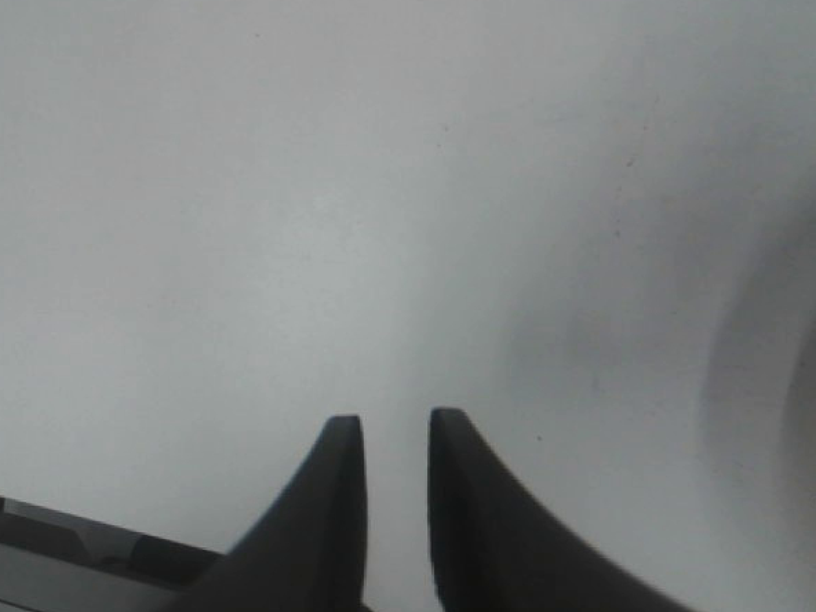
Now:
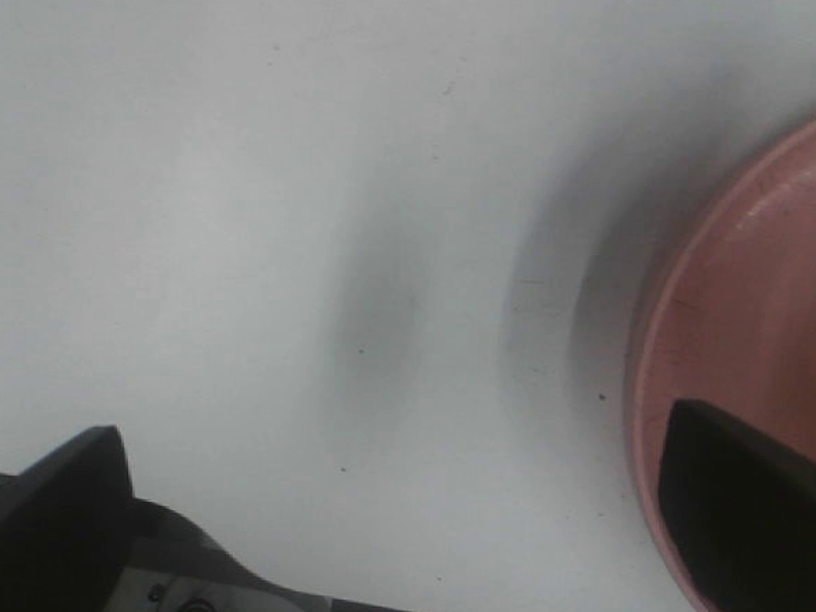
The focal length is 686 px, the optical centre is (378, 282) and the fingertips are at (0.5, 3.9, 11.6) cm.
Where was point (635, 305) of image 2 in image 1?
out of view
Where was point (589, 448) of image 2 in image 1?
[802, 554]
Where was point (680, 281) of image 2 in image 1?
out of view
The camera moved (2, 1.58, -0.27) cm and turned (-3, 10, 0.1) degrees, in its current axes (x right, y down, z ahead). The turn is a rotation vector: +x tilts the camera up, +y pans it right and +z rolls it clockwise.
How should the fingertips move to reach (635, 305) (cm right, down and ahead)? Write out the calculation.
Same point in image 1: out of view, so can't triangulate
Depth ≈ 25.0 cm
Right of the camera = (x - centre x) × depth / focal length = (635 - 378) × 25.0 / 686 = 9.4 cm
Down from the camera = (y - centre y) × depth / focal length = (305 - 282) × 25.0 / 686 = 0.8 cm
Offset = (right, down, depth) - fingertips = (9.4, 0.8, 25.0) - (0.5, 3.9, 11.6) = (8.9, -3.1, 13.4) cm
Between the fingers? no
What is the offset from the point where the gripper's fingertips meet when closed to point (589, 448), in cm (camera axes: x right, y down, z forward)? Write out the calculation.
Same point in image 1: (802, 554)
Lens distortion: small
Without the rotation = (802, 554) rotated by (3, -10, -0.1) degrees = (646, 492)
Disparity in x = 646 - 589 = 57 px
Pixels from centre = 646 - 378 = 268 px
Depth = (focal length × move right - pixels from centre × move ahead) / disparity = (686 × 2 - 268 × (-0.27)) / 57 = (1372 - (-72.36)) / 57 = 1444.36 / 57 = 25.3 cm
Right of the camera = (x - centre x) × depth / focal length = (589 - 378) × 25.3 / 686 = 7.8 cm
Down from the camera = (y - centre y) × depth / focal length = (448 - 282) × 25.3 / 686 = 6.1 cm
Offset = (right, down, depth) - fingertips = (7.8, 6.1, 25.3) - (0.5, 3.9, 11.6) = (7.3, 2.2, 13.7) cm
Between the fingers? no
